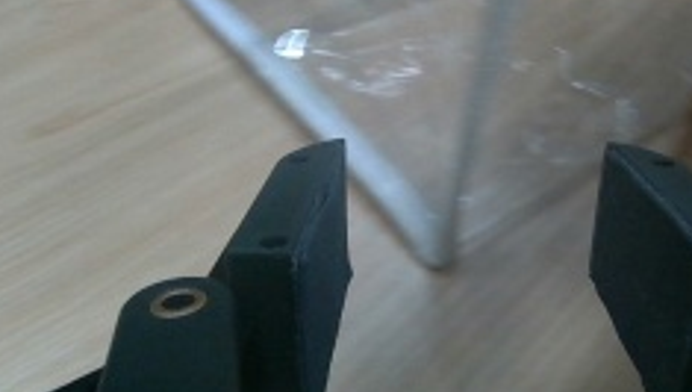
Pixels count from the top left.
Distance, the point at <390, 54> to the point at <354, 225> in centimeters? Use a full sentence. From the point at <390, 54> to the point at <354, 225> it is 8.4 centimeters.
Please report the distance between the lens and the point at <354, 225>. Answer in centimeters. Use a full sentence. The camera depth at the point at <354, 225> is 20.1 centimeters.
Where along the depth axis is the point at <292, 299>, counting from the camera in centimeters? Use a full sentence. Looking through the camera, the point at <292, 299> is about 7.6 centimeters away.
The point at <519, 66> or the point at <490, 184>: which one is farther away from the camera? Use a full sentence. Between the point at <519, 66> and the point at <490, 184>, the object deeper in the scene is the point at <519, 66>.
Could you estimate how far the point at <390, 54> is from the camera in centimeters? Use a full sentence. The picture puts the point at <390, 54> at a depth of 25.2 centimeters.
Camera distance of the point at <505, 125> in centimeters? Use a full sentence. The distance between the lens and the point at <505, 125> is 22.8 centimeters.
